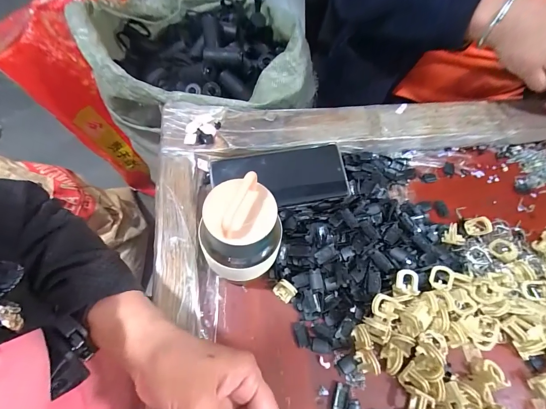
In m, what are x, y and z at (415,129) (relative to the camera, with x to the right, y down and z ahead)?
(0.194, -0.102, 0.390)

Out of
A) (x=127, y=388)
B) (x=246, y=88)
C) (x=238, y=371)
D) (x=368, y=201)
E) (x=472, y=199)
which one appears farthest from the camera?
(x=246, y=88)

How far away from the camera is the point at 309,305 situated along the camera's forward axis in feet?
0.978

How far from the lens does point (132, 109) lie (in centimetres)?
49.4

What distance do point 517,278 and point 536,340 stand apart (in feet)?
0.215

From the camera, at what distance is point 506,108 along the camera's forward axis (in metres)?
0.421

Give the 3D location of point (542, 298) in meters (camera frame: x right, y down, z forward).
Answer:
(0.284, 0.099, 0.302)

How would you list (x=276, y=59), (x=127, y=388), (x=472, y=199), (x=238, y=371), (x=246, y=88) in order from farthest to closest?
(x=246, y=88) > (x=276, y=59) > (x=472, y=199) > (x=127, y=388) > (x=238, y=371)

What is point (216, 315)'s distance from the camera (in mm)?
298

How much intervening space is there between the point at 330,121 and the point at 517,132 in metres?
0.265

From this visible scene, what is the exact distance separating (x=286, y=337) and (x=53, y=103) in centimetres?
75.4

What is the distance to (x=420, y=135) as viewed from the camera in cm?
38.9

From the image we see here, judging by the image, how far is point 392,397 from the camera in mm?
274

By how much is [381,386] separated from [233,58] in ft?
1.653

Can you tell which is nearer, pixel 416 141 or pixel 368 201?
pixel 368 201

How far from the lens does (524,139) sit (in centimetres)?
42.3

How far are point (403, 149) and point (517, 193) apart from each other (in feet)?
0.539

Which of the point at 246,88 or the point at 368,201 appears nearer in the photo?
the point at 368,201

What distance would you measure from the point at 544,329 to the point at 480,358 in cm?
6.9

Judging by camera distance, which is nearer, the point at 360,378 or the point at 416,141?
the point at 360,378

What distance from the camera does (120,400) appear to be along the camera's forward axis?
25.7cm

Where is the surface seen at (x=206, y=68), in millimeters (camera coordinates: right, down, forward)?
(-112, -229, 481)

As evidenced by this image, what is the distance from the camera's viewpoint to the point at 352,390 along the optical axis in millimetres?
273
